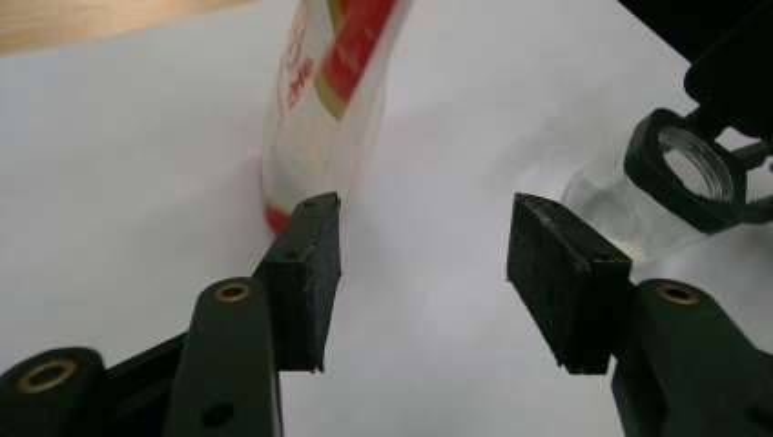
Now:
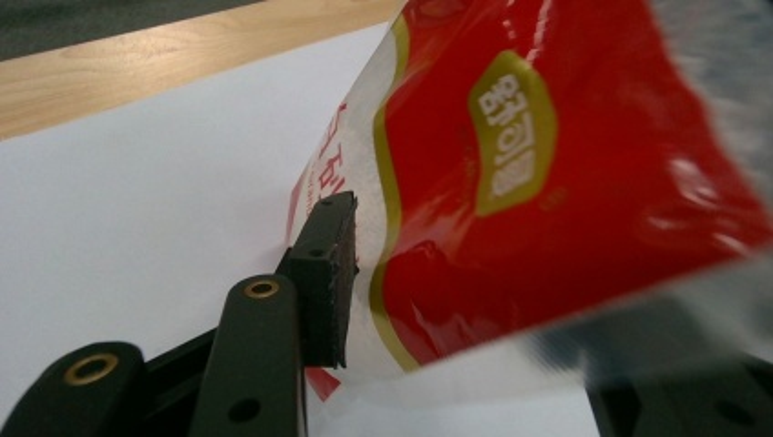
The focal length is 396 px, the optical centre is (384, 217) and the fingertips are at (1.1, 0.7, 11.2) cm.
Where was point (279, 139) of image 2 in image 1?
[262, 69]
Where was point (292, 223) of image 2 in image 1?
[266, 135]
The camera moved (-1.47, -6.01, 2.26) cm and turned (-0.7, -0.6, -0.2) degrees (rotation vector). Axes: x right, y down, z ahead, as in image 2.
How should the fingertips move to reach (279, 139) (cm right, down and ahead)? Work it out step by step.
Match in image 1: (262, 69)
Lens distortion: small
With the camera's turn undone = (262, 69) rotated by (0.7, 0.6, 0.2) degrees = (266, 64)
Disparity in y = 64 - 139 = -75 px
Pixels from centre = 64 - 217 = -153 px
Depth = (focal length * move down - pixels from centre * move ahead) / disparity = (396 * (-6.01) - (-153) * 2.26) / (-75) = (-2379.96 - (-345.78)) / (-75) = -2034.18 / (-75) = 27.1 cm
Right of the camera = (x - centre x) * depth / focal length = (279 - 384) * 27.1 / 396 = -7.2 cm
Down from the camera = (y - centre y) * depth / focal length = (139 - 217) * 27.1 / 396 = -5.3 cm
From the fingertips = (right, down, depth) - fingertips = (-7.2, -5.3, 27.1) - (1.1, 0.7, 11.2) = (-8.3, -6.0, 15.9) cm
Between the fingers? no
